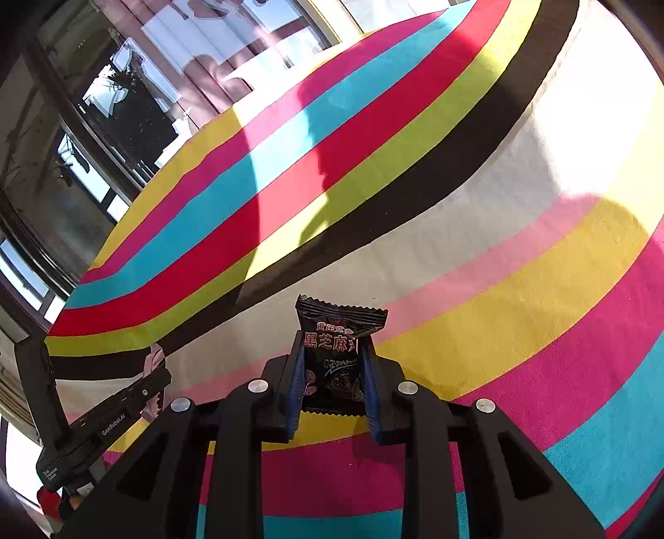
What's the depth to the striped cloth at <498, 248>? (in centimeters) ~12.9 centimeters
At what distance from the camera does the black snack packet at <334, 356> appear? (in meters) ~0.107 meters
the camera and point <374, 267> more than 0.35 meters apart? no
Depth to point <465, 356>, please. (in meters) ~0.106 meters
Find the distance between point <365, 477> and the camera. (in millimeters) ~91 millimeters
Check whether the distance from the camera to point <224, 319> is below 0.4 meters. yes
